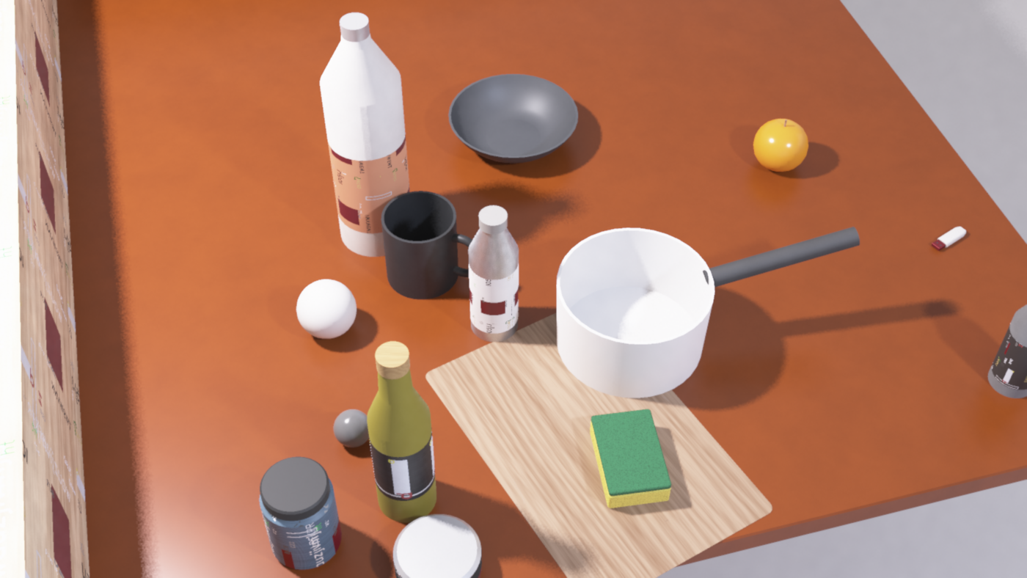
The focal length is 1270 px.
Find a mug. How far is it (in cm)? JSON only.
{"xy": [424, 259], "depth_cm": 143.1}
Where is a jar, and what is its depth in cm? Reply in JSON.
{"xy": [300, 513], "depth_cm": 116.7}
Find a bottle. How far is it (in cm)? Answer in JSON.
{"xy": [494, 277], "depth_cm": 135.7}
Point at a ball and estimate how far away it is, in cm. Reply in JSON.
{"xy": [351, 428], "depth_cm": 131.2}
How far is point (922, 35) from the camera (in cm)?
327.9
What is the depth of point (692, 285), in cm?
142.8
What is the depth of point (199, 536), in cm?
126.6
